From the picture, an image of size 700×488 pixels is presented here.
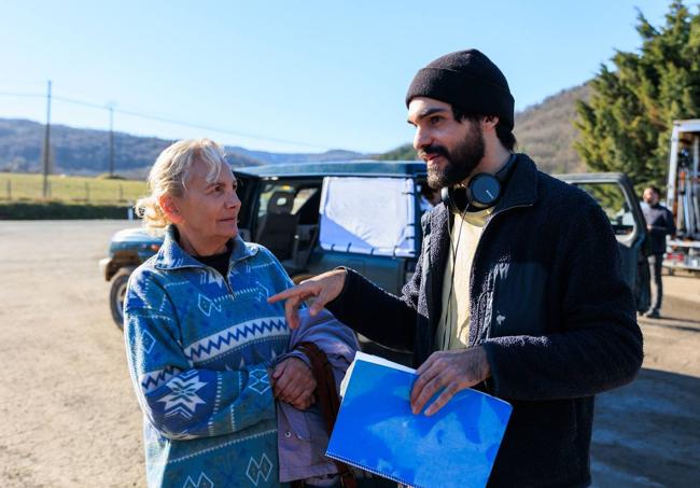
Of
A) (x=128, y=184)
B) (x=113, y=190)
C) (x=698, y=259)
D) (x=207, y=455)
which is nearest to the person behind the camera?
(x=207, y=455)

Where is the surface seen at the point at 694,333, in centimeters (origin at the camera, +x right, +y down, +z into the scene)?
(436, 113, 784)

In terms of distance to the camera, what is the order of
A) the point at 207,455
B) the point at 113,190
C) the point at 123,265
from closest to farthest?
the point at 207,455 < the point at 123,265 < the point at 113,190

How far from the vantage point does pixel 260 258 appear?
2.10 m

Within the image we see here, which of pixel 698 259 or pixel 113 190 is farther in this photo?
pixel 113 190

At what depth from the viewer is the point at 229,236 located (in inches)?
78.4

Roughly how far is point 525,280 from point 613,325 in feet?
0.71

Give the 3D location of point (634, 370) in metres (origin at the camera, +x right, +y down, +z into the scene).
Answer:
(0.66, 0.29, 1.44)

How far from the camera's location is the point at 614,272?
1.42 meters

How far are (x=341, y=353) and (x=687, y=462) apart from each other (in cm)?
326

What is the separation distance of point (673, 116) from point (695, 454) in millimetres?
15347

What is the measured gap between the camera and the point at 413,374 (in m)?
1.41

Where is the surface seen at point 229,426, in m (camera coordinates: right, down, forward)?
(-0.34, 0.51, 1.73)

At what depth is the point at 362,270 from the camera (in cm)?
554

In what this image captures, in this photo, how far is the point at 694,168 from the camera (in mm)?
12883

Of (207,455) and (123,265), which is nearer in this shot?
(207,455)

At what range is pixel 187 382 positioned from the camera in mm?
1691

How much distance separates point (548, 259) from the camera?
1.47 m

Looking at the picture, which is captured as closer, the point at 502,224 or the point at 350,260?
the point at 502,224

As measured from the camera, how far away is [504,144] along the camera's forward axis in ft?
5.54

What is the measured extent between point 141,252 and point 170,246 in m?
5.63

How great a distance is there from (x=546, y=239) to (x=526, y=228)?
0.19 feet

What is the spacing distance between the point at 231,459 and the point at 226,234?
0.68 meters
